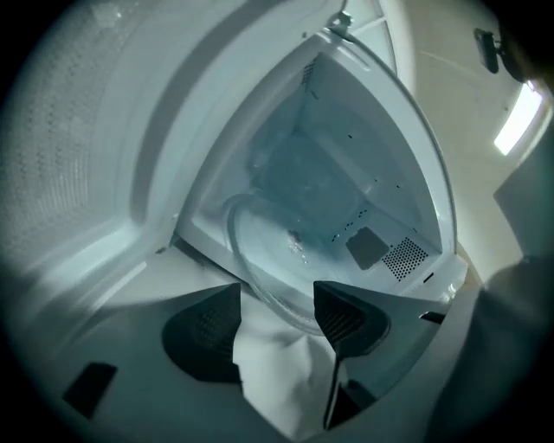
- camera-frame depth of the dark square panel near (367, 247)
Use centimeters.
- around 24.6 centimeters
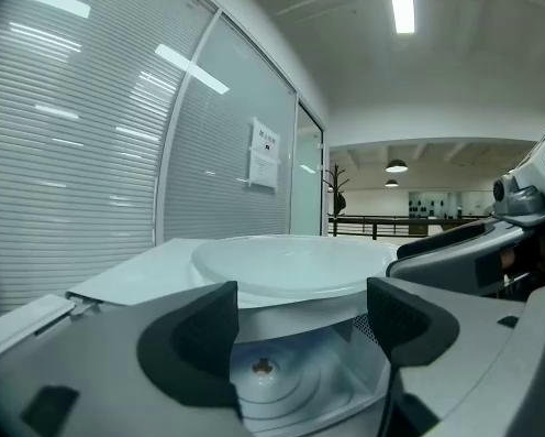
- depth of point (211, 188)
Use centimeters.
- around 86.5 centimeters
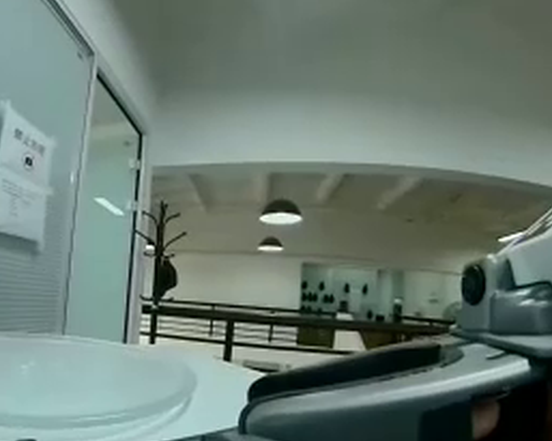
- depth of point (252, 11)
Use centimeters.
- around 267.1 centimeters
